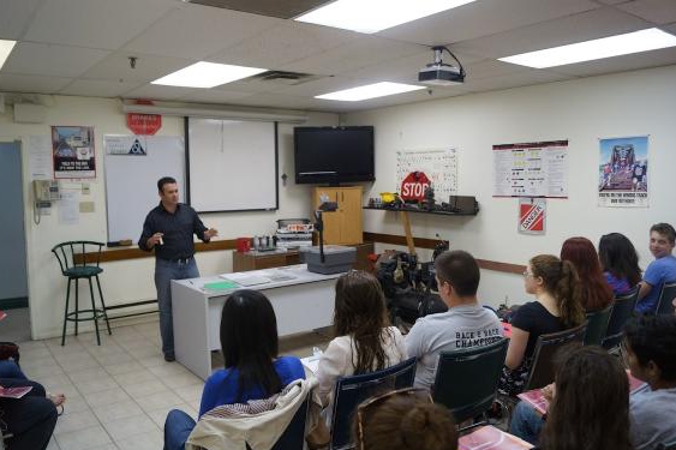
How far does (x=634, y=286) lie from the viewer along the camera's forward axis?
370cm

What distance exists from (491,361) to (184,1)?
2.25m

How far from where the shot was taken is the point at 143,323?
5.85m

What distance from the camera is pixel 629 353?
6.03 ft

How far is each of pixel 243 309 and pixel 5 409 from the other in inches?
63.9

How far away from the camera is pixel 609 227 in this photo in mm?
4645

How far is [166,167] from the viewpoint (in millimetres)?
5947

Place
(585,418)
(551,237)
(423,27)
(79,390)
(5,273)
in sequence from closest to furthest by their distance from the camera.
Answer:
1. (585,418)
2. (423,27)
3. (79,390)
4. (551,237)
5. (5,273)

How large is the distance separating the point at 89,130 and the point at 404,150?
3611mm

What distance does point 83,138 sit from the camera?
17.7 feet

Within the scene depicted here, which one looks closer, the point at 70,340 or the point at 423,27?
the point at 423,27

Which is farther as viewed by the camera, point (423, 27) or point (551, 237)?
point (551, 237)

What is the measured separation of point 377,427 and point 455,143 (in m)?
5.15

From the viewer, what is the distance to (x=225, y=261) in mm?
6458

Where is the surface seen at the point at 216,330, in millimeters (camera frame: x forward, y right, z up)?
(4184, -979, -853)

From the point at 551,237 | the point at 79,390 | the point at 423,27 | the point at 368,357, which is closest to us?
the point at 368,357

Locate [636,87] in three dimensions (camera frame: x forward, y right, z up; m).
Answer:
(4.39, 2.53, 1.17)

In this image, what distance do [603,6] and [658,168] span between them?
83.7 inches

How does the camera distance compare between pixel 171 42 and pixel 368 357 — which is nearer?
pixel 368 357

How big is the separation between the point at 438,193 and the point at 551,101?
1662 mm

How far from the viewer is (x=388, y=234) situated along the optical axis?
683 centimetres

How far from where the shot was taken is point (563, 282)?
2620 mm

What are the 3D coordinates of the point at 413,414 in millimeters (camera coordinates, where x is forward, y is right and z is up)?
(1078, 157, -393)
